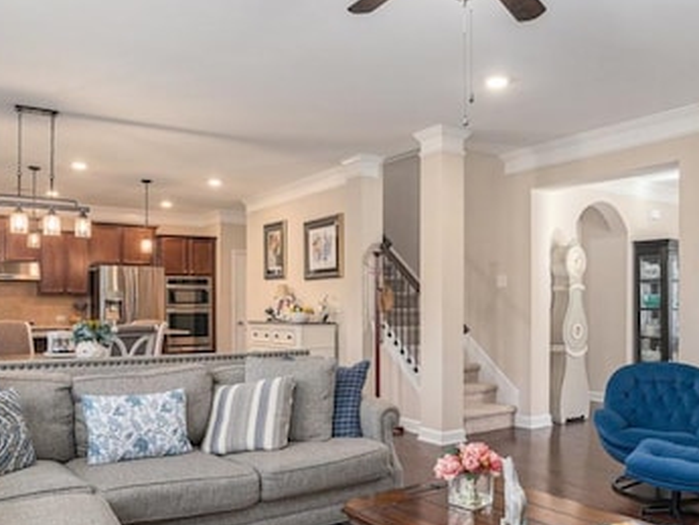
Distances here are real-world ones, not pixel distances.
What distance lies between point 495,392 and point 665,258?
121 inches

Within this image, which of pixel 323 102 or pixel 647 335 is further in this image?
pixel 647 335

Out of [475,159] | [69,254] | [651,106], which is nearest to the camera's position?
[651,106]

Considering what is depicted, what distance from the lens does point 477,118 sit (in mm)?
5120

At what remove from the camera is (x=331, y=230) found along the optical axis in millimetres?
7142

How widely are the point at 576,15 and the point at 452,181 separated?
7.67 feet

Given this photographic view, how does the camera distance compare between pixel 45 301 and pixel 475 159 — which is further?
pixel 45 301

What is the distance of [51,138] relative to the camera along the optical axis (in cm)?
578

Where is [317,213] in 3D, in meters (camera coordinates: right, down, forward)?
(-0.36, -0.56, 7.48)

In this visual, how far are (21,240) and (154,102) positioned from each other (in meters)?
5.18

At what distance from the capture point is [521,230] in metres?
6.17

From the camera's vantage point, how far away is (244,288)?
1029 centimetres

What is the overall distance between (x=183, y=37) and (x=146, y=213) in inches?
264

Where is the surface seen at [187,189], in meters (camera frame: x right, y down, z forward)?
(-2.07, -0.92, 8.34)

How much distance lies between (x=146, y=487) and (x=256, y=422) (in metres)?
0.72

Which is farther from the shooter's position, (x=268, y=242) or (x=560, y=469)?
(x=268, y=242)

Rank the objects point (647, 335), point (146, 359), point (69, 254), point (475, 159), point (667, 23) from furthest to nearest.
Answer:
point (69, 254)
point (647, 335)
point (475, 159)
point (146, 359)
point (667, 23)

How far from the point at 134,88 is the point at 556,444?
4413mm

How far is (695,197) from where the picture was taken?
4.67 metres

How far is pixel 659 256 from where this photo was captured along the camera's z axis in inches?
298

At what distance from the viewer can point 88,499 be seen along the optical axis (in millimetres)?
2459

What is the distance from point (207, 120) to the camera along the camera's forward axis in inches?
206

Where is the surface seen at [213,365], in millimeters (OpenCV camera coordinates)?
(-811, 634, 3812)
